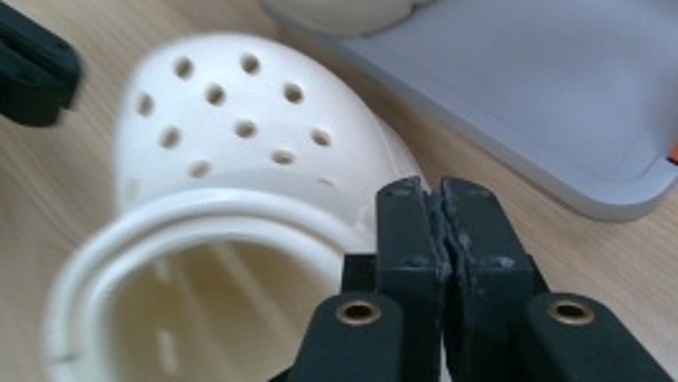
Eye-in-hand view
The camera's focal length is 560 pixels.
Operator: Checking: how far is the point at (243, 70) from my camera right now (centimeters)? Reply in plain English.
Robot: The camera is separated from the point at (243, 70) by 19.7 cm.
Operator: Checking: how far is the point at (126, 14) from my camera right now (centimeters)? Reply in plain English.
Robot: The camera is separated from the point at (126, 14) by 34.1 cm.
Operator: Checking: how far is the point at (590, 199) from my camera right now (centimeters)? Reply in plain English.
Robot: The camera is separated from the point at (590, 199) by 19.4 cm.
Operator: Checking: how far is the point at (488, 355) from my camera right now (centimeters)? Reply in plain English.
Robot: The camera is separated from the point at (488, 355) by 7.7 cm.
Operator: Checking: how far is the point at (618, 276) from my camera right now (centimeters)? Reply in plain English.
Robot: The camera is separated from the point at (618, 276) by 18.9 cm.
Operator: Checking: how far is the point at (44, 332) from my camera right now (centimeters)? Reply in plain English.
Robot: The camera is separated from the point at (44, 332) by 23.9 cm.
